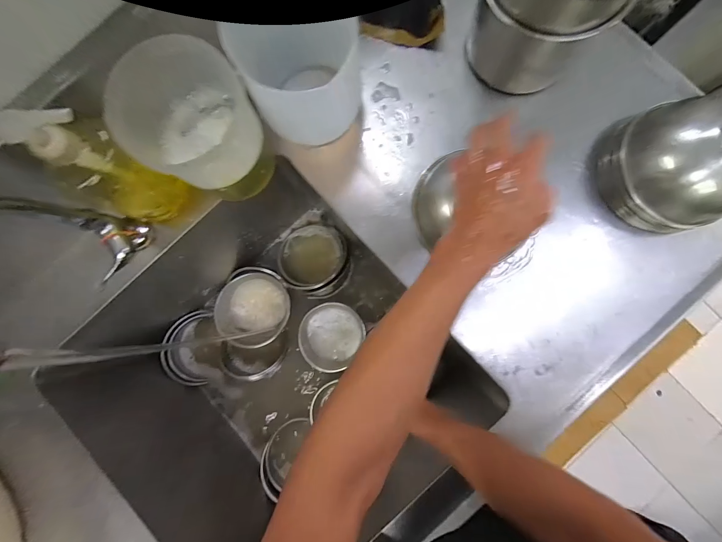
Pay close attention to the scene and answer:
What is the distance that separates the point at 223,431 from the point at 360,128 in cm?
71.5

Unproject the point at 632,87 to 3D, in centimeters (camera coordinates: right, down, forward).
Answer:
(39.2, -26.6, 44.6)

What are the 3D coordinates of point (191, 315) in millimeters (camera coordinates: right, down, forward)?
(-407, 106, 740)

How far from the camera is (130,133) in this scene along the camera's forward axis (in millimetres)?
338

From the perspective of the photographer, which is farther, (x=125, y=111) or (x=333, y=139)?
(x=333, y=139)

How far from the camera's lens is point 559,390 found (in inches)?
16.67

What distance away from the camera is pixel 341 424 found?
0.747ft

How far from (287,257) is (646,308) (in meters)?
0.661

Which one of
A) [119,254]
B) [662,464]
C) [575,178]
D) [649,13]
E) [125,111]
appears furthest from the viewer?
[662,464]

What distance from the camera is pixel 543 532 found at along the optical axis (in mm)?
302

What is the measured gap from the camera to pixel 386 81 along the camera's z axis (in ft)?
1.546

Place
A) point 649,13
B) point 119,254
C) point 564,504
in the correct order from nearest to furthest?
point 564,504, point 119,254, point 649,13

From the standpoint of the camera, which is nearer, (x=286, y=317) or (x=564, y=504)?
(x=564, y=504)

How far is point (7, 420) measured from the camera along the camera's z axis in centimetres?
44.8

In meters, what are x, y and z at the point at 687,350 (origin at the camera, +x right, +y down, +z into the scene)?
(1.318, 0.321, 1.243)

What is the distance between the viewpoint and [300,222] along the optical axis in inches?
30.32

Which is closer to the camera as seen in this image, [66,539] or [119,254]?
[119,254]

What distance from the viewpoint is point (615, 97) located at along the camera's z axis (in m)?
0.458

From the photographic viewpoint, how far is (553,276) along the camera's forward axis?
18.00 inches

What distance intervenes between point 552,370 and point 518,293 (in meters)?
0.114

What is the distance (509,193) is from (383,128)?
0.848 ft

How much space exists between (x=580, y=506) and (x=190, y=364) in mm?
773

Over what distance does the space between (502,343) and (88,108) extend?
0.585 meters
